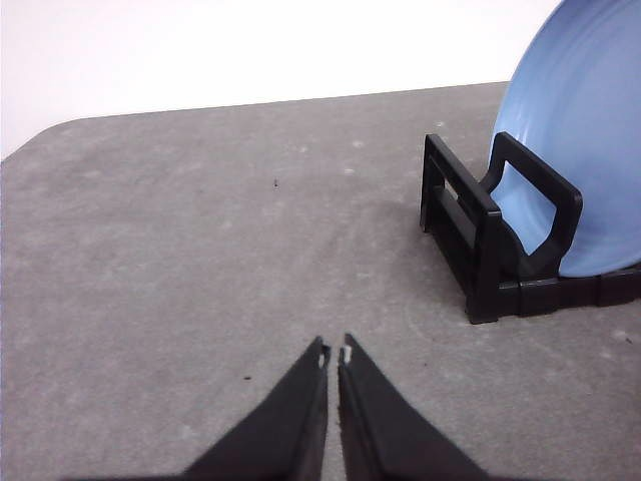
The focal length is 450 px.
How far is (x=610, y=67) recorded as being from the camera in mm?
310

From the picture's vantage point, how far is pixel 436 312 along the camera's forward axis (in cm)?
29.1

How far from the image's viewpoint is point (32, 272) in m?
0.36

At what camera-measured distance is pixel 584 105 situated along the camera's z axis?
325 millimetres

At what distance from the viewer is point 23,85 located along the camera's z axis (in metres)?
0.65

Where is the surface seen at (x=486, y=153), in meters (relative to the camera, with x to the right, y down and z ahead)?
(0.163, -0.091, 0.486)

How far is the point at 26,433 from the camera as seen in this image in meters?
0.24

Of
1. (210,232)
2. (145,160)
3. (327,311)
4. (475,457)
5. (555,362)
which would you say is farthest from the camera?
(145,160)

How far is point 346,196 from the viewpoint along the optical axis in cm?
42.9

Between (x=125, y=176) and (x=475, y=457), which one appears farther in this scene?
(x=125, y=176)

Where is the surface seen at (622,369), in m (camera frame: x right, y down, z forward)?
(0.155, 0.069, 0.244)

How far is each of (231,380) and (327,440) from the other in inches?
2.59

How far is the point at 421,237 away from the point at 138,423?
9.18 inches

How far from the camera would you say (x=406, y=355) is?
263 mm

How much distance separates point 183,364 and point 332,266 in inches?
4.89

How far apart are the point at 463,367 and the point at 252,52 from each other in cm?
55.2

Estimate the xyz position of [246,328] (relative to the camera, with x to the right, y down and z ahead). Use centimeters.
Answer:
(-5.5, 5.7, 29.1)

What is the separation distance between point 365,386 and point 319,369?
0.041 feet

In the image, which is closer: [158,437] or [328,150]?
[158,437]

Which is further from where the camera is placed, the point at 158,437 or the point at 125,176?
the point at 125,176

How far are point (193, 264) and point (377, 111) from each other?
37.1cm

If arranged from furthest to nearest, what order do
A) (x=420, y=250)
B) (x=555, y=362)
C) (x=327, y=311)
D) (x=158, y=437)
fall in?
1. (x=420, y=250)
2. (x=327, y=311)
3. (x=555, y=362)
4. (x=158, y=437)

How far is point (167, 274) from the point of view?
34.6 centimetres
